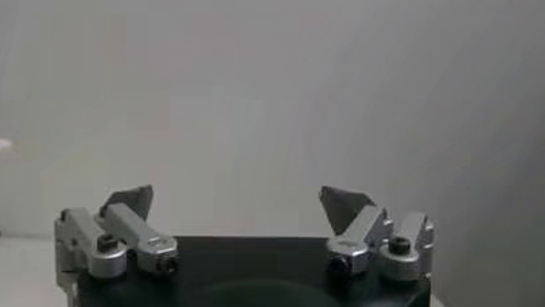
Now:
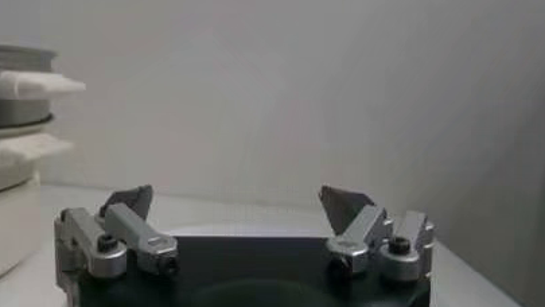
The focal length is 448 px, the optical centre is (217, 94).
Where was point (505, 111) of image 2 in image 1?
[507, 142]
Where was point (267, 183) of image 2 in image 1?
[247, 229]
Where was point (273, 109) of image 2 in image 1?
[251, 148]
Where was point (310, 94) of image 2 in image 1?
[290, 131]
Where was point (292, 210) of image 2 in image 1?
hidden
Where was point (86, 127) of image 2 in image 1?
[52, 172]
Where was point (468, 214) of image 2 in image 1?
[473, 258]
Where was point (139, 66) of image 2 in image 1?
[106, 106]
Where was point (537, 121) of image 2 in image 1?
out of view
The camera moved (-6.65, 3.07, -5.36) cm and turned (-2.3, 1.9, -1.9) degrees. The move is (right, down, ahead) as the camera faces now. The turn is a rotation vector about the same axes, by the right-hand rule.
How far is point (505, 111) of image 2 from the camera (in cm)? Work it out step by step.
Match in image 1: (507, 142)
Lens distortion: small
With the camera's turn undone = (507, 142) rotated by (2.3, -1.9, 1.9) degrees = (484, 132)
Disparity in x = 484 − 505 = -21 px
Pixels from centre = 484 − 217 = 267 px
Depth = (focal length × move right − pixels from centre × move ahead) ÷ disparity = (448 × (-6.65) − 267 × (-5.36)) ÷ (-21) = (-2979.2 − (-1431.12)) ÷ (-21) = -1548.08 ÷ (-21) = 73.7 cm
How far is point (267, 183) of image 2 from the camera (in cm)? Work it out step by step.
Match in image 1: (247, 229)
Lens distortion: small
With the camera's turn undone = (247, 229) rotated by (2.3, -1.9, 1.9) degrees = (228, 210)
Disparity in x = 228 − 267 = -39 px
Pixels from centre = 228 − 217 = 11 px
Depth = (focal length × move right − pixels from centre × move ahead) ÷ disparity = (448 × (-6.65) − 11 × (-5.36)) ÷ (-39) = (-2979.2 − (-58.96)) ÷ (-39) = -2920.24 ÷ (-39) = 74.9 cm
